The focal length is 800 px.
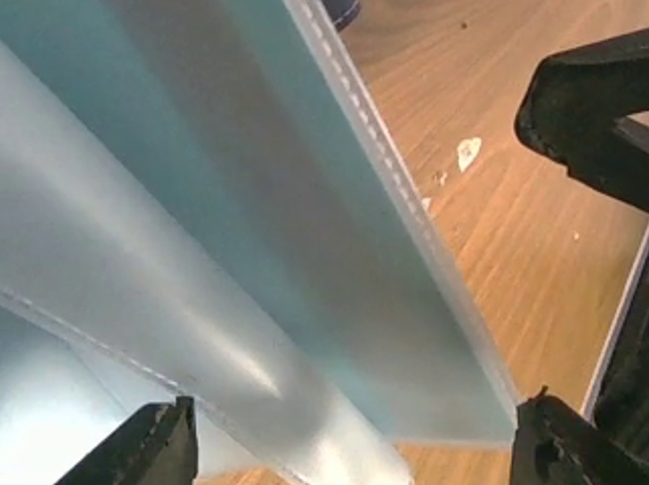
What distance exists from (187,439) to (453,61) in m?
0.17

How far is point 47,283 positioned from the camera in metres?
0.11

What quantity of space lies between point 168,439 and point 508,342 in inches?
7.84

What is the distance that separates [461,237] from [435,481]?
0.234ft

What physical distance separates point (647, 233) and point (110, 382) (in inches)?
14.27

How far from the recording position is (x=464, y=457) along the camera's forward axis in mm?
247

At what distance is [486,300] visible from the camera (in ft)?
0.85

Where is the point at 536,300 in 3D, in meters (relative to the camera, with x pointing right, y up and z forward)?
(0.078, -0.021, 0.294)

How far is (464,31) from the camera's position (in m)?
0.24

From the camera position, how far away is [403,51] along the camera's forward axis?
0.705 feet

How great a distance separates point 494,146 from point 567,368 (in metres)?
0.11

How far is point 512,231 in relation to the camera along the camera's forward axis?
0.906 ft

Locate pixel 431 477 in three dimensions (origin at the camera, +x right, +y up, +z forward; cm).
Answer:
(3.0, -6.6, 22.9)

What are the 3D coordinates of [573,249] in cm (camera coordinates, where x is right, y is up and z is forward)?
(10.3, -0.3, 32.8)

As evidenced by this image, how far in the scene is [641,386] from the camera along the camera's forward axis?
3.03 inches

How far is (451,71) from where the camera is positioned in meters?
0.24

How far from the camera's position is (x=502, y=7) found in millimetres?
270
